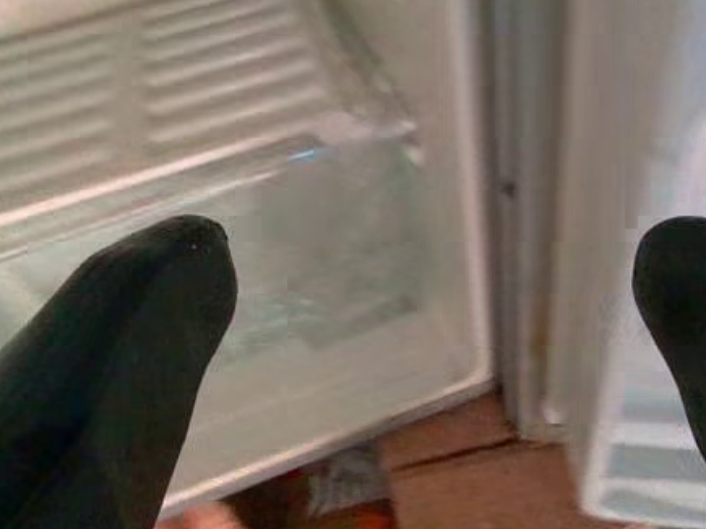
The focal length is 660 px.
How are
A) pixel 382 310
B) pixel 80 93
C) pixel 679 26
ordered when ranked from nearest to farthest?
pixel 679 26
pixel 80 93
pixel 382 310

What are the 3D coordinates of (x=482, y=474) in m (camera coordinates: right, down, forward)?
(0.107, 0.172, 0.551)

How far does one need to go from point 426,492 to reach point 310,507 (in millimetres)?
232

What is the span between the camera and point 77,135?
447mm

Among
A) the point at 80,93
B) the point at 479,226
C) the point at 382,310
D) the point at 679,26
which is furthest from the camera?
the point at 382,310

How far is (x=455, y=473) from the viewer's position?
0.557m

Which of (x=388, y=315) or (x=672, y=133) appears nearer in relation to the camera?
(x=672, y=133)

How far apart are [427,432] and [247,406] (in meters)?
0.156

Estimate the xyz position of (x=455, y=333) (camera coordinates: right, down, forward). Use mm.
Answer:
(85, 57, 553)

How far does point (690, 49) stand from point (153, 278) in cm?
17.7

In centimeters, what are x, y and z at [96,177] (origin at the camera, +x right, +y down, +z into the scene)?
(-15.9, -5.5, 41.8)

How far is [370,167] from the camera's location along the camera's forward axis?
0.469 meters

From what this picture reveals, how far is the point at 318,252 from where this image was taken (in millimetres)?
529

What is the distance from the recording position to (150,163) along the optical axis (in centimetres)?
41.8

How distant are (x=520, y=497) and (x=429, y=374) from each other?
0.395 ft

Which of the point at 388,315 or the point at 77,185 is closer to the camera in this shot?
the point at 77,185

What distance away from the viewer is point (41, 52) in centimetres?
52.2

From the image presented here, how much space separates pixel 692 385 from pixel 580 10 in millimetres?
198

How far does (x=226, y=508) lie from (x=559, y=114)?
0.482 metres

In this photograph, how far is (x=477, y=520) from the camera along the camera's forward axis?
0.533 m

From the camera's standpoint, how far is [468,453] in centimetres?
56.5

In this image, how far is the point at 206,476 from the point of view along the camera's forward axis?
0.550 meters
